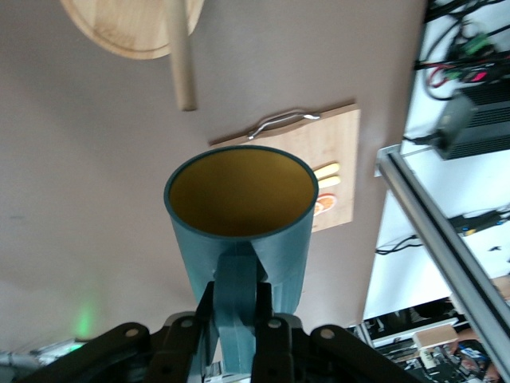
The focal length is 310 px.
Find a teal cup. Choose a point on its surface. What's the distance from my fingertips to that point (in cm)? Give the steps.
Where the fingertips would meet: pixel (238, 311), depth ~ 16.4 cm
Teal cup: pixel (240, 203), depth ~ 21.5 cm
Ahead = object depth - fingertip depth = 21.5 - 16.4 = 5.1 cm
Right of the fingertips ~ -0.2 cm
Down from the fingertips ~ -5.7 cm
Total distance = sqrt(ahead**2 + right**2 + down**2) = sqrt(5.1**2 + (-0.2)**2 + (-5.7)**2) = 7.7 cm
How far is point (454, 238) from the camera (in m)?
0.46
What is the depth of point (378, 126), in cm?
53.1
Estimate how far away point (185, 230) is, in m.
0.15
